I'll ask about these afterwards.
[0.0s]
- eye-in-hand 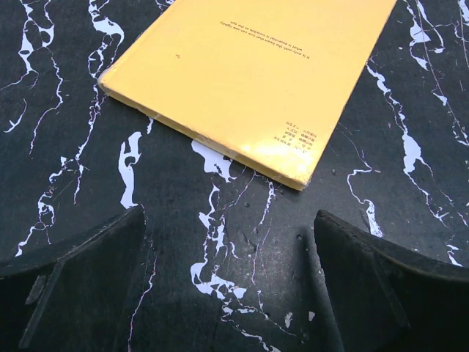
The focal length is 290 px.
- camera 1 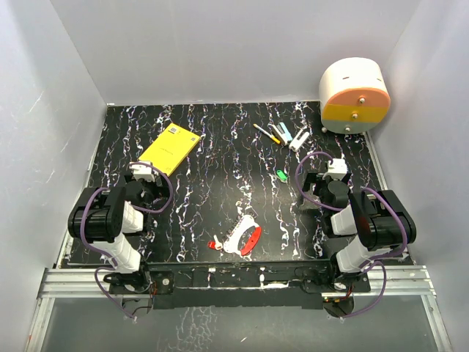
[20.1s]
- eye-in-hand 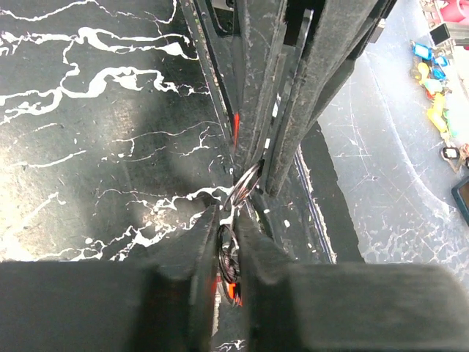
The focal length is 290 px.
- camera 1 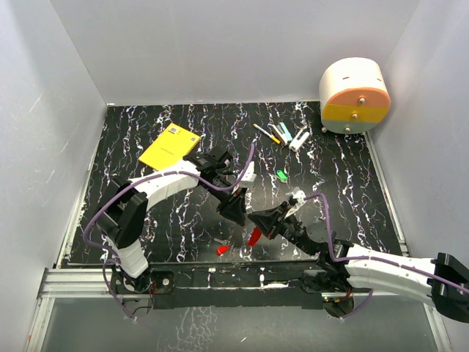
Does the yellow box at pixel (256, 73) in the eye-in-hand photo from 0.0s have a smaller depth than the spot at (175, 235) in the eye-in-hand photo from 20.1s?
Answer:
yes
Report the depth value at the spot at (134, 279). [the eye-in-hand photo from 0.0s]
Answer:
about 15.2 centimeters
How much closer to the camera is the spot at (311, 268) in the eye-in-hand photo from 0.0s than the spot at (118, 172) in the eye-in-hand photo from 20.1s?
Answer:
8.4 centimeters
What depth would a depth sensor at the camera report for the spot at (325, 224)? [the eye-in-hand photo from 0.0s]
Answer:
about 13.0 centimeters
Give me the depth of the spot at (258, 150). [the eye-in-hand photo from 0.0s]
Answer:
about 16.8 centimeters
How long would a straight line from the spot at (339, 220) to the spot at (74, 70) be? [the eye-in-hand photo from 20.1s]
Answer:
about 31.4 centimeters
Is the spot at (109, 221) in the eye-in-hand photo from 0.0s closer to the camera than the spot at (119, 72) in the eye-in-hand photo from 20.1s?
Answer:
yes
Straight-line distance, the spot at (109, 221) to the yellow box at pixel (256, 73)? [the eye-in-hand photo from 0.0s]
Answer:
about 13.1 centimeters
